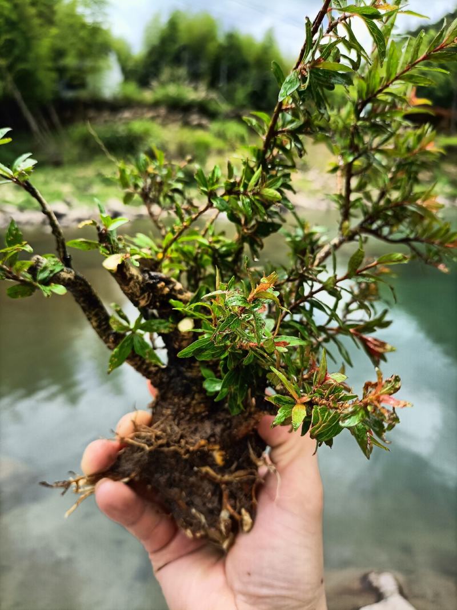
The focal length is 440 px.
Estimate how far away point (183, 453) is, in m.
0.229
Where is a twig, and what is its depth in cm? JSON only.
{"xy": [51, 220], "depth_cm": 17.4}
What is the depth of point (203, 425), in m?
0.235
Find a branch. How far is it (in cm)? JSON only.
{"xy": [98, 318], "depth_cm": 20.8}
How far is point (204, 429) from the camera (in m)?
0.233
